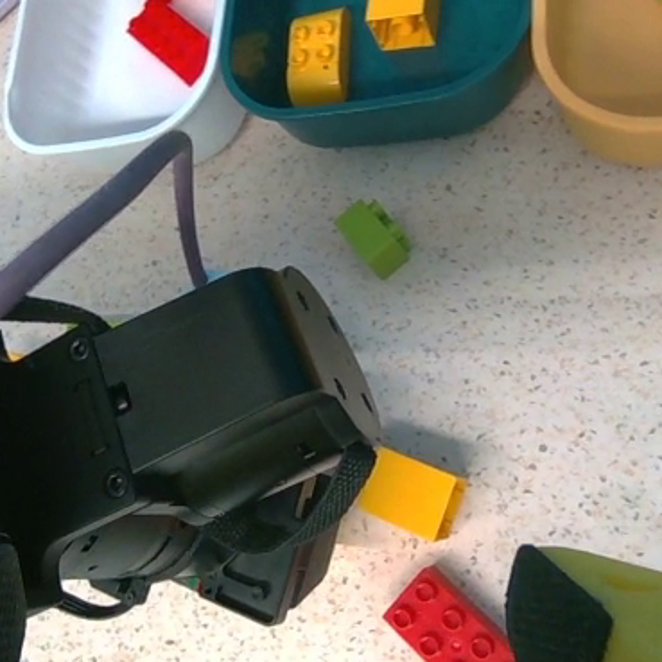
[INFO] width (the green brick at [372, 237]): 2.5 cm
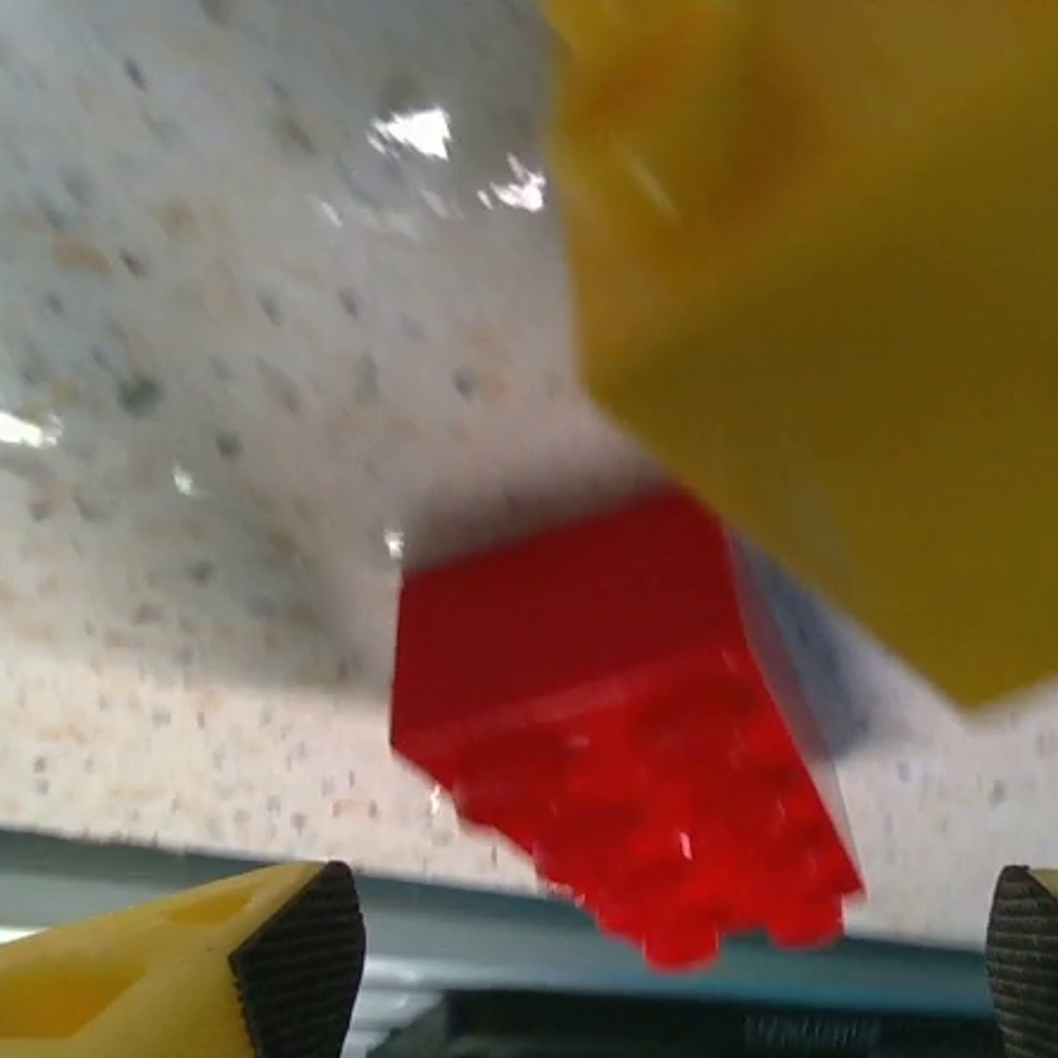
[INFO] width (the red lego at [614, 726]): 3.1 cm
